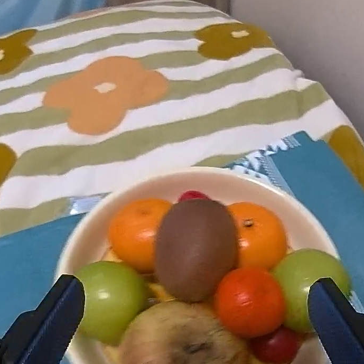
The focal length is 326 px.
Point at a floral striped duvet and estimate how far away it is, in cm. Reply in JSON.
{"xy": [94, 91], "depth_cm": 68.7}
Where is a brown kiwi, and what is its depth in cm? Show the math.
Position in the image: (195, 255)
Edge pixels: (162, 286), (227, 208)
Apparent span = √((227 - 162)² + (286 - 208)²) = 102 px
True span ≈ 5.9 cm
Depth = focal length · true span / apparent span = 326 · 5.9 / 102 = 18.9 cm
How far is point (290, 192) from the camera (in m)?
0.29
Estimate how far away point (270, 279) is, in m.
0.16
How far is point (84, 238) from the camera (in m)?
0.23
